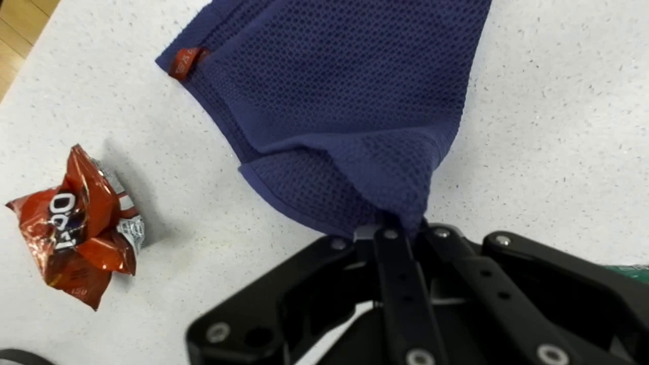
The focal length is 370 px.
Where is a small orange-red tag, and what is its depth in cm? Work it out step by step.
Location: (190, 56)
Edge pixels: (171, 76), (198, 47)
Apparent size = √((198 − 171)² + (76 − 47)²) = 40 px
Real size ≈ 3.3 cm
Distance from the camera = focal length × real size ÷ apparent size = 370 × 3.3 ÷ 40 = 30.5 cm
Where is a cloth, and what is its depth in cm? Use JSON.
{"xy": [327, 82], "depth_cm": 28.2}
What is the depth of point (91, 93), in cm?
32.0
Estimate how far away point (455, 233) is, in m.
0.127
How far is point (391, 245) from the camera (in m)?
0.113
